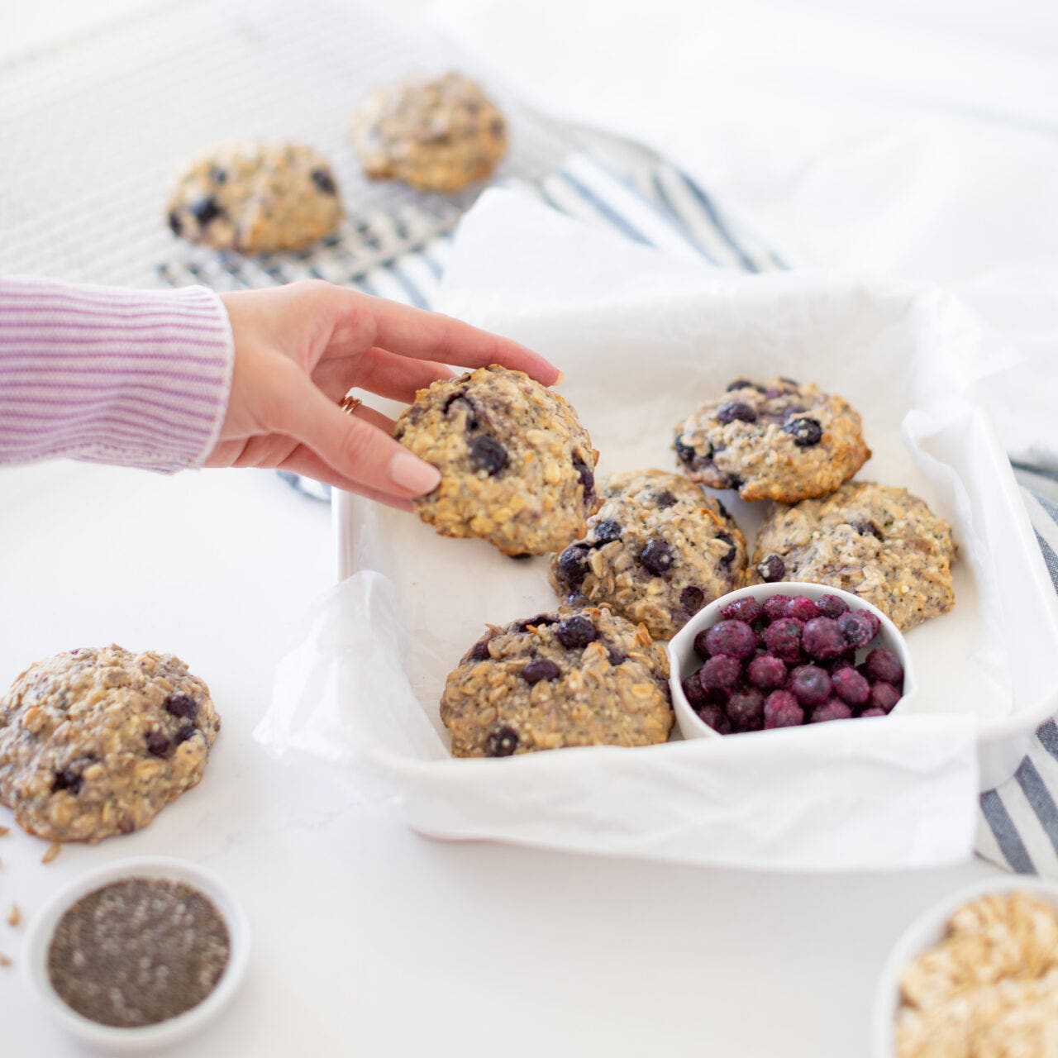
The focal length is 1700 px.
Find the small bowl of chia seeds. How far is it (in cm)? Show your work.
Location: (138, 952)
Edges: (30, 982), (248, 925)
Size in the image = sqrt((248 - 30)^2 + (982 - 925)^2) = 225 px
True size ≈ 7.4 cm
Distance = focal length * true size / size in the image = 1700 * 7.4 / 225 = 55.9 cm
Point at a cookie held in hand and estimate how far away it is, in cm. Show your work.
Location: (502, 461)
Edges: (421, 389), (582, 531)
Size in the image = sqrt((582 - 421)^2 + (531 - 389)^2) = 215 px
True size ≈ 7.7 cm
Distance = focal length * true size / size in the image = 1700 * 7.7 / 215 = 60.9 cm
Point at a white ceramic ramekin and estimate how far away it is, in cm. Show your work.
Location: (764, 592)
Edges: (669, 665), (891, 621)
Size in the image = sqrt((891 - 669)^2 + (665 - 621)^2) = 226 px
True size ≈ 8.3 cm
Distance = focal length * true size / size in the image = 1700 * 8.3 / 226 = 62.4 cm
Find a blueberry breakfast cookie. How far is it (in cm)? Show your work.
Location: (558, 686)
Edges: (441, 702), (668, 673)
Size in the image = sqrt((668 - 441)^2 + (702 - 673)^2) = 229 px
True size ≈ 8.3 cm
Distance = focal length * true size / size in the image = 1700 * 8.3 / 229 = 61.6 cm
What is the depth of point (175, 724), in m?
0.629
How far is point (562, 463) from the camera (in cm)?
61.5
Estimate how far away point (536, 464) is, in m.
0.609
